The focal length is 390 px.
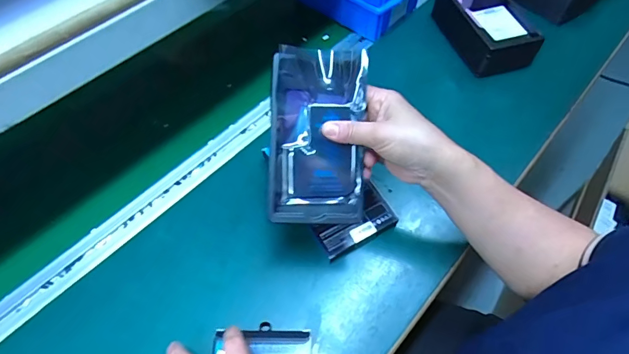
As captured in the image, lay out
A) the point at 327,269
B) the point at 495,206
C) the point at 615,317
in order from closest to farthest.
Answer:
the point at 615,317 → the point at 495,206 → the point at 327,269

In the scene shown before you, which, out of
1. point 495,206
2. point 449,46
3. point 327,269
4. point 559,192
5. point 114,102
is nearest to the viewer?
point 495,206

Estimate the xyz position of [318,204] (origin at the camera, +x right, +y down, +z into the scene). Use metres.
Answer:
(0.004, 0.027, 0.382)

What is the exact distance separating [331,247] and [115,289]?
0.800ft

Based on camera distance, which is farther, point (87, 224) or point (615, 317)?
point (87, 224)

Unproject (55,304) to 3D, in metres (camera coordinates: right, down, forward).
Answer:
(-0.280, 0.138, 0.424)

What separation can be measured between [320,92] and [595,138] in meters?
1.145

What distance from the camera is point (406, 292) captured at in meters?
0.421

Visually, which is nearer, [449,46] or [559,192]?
[449,46]

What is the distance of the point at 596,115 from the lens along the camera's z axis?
1104 millimetres

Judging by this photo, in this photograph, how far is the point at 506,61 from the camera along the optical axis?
56.9cm

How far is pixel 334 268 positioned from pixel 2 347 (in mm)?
351

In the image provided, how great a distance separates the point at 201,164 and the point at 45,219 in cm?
24.9

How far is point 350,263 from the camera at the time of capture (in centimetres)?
44.0

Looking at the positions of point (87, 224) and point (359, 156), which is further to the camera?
point (87, 224)

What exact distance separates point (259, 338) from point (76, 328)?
197 millimetres

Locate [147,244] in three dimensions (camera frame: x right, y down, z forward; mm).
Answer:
(-198, 80, 463)

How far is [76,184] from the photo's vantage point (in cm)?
57.0

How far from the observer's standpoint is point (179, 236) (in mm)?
465

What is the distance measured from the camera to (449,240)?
0.466 m

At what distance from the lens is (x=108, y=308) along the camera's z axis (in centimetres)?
42.1

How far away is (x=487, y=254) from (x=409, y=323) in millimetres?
106

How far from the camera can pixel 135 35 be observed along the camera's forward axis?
40.5cm
